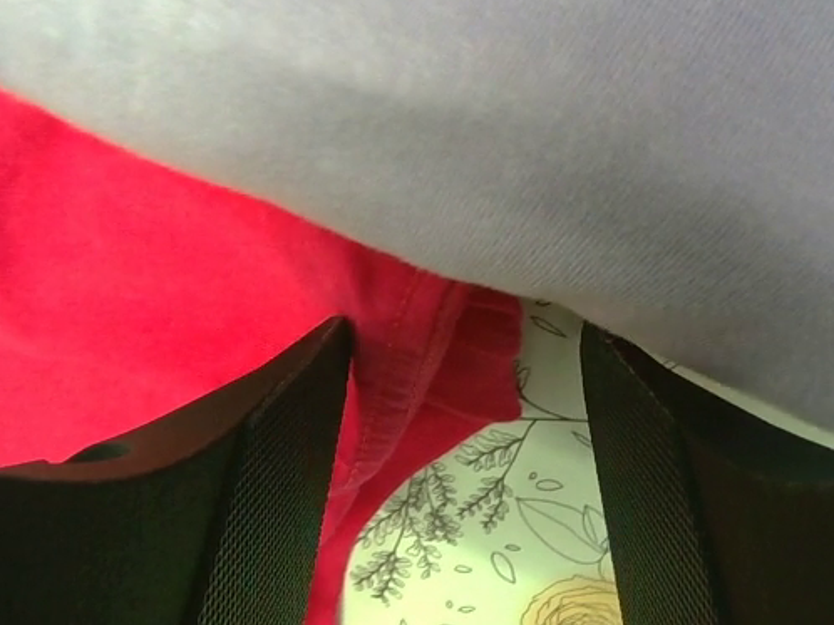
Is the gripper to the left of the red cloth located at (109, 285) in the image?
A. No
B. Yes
A.
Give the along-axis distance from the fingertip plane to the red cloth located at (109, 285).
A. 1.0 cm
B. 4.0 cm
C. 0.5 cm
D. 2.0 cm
D.
